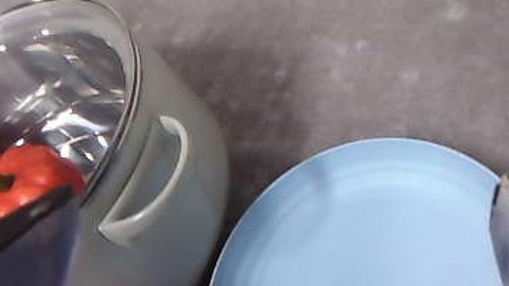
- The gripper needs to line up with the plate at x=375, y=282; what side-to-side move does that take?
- Right 5.4 centimetres
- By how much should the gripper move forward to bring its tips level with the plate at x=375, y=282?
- Around 19.9 centimetres
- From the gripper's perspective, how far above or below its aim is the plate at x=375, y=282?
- Down 18.0 centimetres
